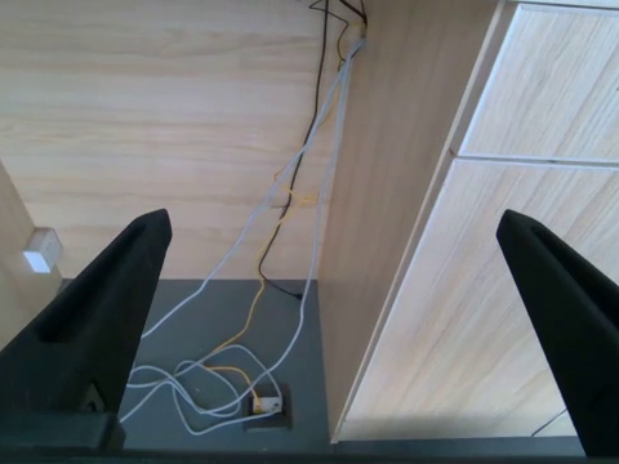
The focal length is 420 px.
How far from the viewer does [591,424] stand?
3.54 inches

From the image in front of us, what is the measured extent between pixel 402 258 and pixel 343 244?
1.243 feet

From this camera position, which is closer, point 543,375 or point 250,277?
point 543,375

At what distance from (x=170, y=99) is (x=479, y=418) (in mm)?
854

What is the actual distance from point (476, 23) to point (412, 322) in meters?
0.364

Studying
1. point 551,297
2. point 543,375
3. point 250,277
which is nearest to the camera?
point 551,297

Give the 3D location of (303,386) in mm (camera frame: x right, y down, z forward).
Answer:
(-13, 382, 1070)

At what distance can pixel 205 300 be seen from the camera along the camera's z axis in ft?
3.924

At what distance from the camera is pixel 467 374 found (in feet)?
2.260

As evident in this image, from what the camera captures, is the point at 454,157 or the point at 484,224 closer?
the point at 454,157

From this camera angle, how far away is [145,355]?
3.615ft

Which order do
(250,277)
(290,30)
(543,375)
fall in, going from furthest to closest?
(250,277) → (290,30) → (543,375)

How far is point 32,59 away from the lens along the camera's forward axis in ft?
2.656

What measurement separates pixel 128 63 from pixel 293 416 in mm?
830

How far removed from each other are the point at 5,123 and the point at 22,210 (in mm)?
220

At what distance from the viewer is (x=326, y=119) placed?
90.1cm

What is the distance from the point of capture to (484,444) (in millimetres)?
888

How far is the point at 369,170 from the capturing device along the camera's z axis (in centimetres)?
68.3

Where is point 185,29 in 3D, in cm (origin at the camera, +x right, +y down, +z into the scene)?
(-21.8, -35.6, 78.2)

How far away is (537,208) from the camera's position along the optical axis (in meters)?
0.429

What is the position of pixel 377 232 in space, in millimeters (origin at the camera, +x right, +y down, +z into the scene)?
(96, 4, 619)
